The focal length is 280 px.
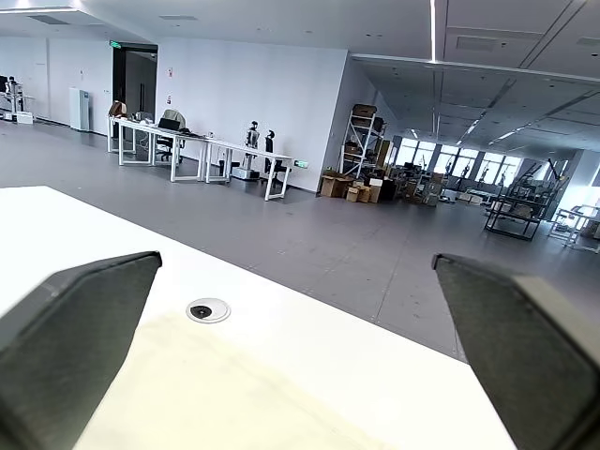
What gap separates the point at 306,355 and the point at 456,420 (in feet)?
0.56

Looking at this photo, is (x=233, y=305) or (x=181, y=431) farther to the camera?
(x=233, y=305)

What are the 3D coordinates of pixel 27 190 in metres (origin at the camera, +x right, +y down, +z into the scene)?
(-0.685, -0.128, 0.712)

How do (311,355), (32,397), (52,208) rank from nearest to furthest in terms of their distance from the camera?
1. (32,397)
2. (311,355)
3. (52,208)

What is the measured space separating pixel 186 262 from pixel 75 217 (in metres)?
0.32

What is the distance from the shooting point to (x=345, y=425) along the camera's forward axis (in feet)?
0.89

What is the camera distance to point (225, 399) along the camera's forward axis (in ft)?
0.91

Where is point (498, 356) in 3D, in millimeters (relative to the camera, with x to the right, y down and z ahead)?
(46, 26, 65)

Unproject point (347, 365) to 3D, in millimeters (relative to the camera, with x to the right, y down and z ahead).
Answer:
(59, 151, 348)

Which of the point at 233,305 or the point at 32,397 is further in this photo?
the point at 233,305

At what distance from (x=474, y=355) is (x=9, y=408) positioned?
9.7cm

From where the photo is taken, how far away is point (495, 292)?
0.07 m

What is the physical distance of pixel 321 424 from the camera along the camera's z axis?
0.27 metres

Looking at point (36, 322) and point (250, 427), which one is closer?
point (36, 322)

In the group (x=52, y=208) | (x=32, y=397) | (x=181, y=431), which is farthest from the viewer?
(x=52, y=208)

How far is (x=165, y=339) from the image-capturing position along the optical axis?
0.34m

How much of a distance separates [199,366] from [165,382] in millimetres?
36

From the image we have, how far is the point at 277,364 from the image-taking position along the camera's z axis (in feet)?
1.08

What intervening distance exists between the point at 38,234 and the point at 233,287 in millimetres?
380

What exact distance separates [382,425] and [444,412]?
0.259 ft

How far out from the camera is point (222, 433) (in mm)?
247

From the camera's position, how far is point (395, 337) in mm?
415

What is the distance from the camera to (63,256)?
471 mm
